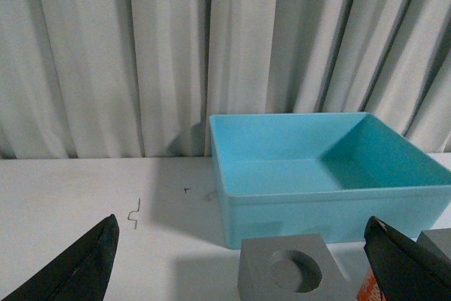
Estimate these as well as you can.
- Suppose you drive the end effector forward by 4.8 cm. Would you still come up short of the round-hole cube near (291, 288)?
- yes
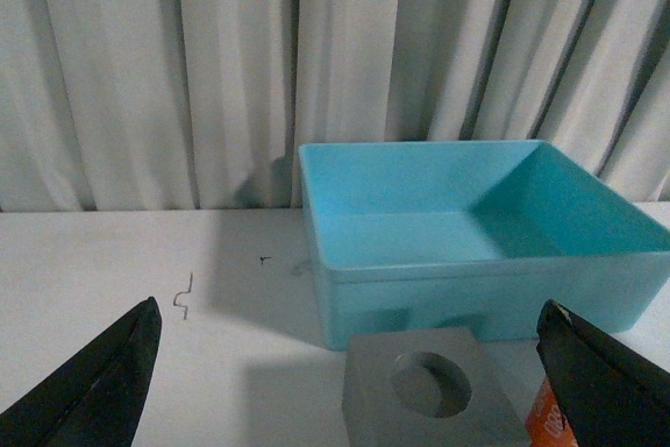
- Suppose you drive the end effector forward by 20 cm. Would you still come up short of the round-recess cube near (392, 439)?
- no
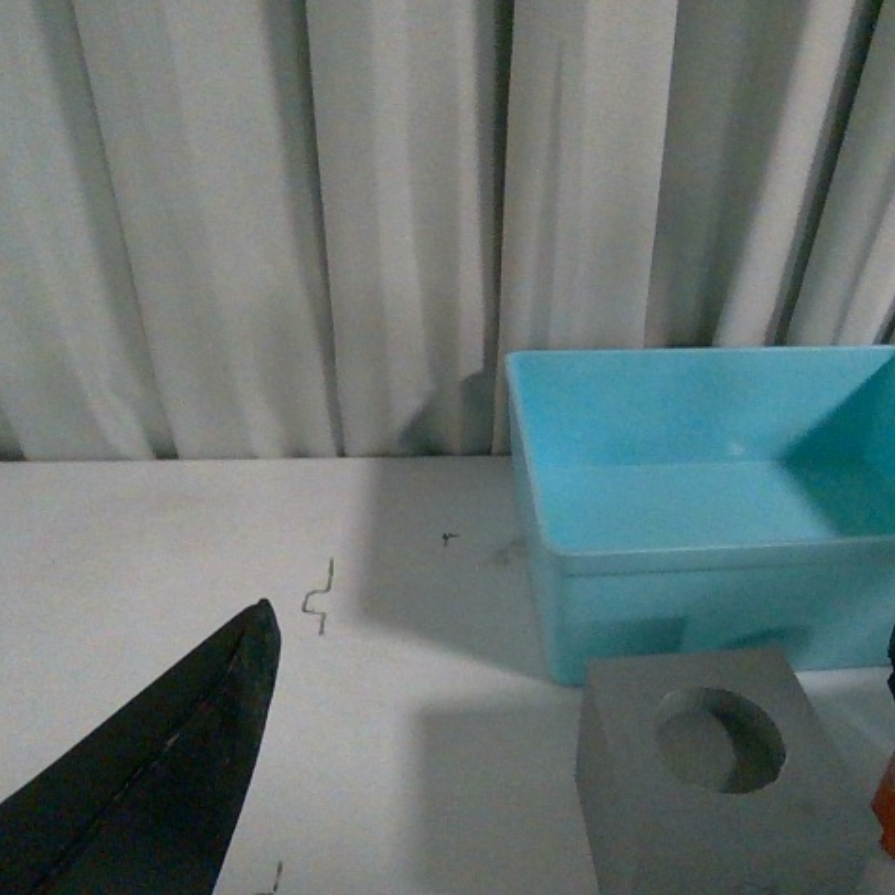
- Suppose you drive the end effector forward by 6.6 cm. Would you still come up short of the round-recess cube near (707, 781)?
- yes
